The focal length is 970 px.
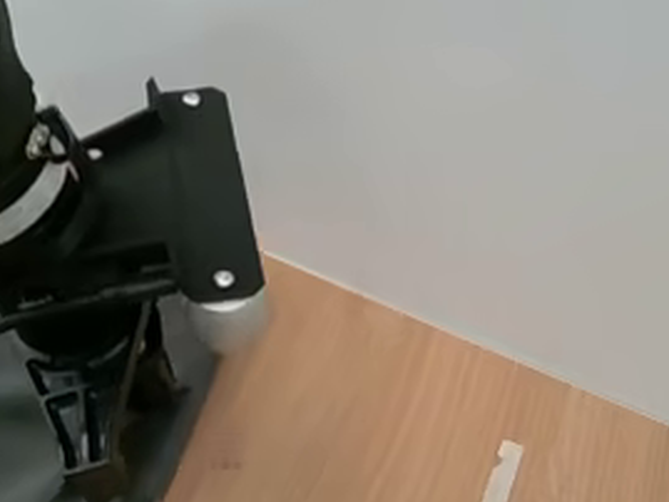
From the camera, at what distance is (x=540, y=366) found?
22.73 inches

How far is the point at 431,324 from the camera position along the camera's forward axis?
58.5cm

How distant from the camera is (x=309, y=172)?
1.797ft

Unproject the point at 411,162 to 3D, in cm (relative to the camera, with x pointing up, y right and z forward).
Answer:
(4.6, 3.9, 51.8)

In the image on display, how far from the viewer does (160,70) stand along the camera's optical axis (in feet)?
1.768

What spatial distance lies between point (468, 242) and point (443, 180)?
41 mm

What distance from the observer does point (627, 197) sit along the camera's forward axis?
484mm

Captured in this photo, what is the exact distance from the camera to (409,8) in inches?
18.09

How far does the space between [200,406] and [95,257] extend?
181 mm

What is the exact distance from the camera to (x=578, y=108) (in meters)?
0.463

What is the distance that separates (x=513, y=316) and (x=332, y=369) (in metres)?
0.106

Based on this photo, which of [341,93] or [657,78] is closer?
[657,78]

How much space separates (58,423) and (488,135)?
0.252m

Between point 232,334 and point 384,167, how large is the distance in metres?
0.212

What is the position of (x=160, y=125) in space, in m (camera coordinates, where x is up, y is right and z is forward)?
(0.049, -0.069, 0.378)

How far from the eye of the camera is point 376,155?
523mm

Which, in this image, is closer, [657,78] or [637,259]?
[657,78]

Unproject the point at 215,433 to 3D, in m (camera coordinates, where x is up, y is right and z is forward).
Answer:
(-0.096, -0.063, 0.502)

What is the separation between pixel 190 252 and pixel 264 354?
0.216 meters

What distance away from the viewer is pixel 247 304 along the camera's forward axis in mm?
330
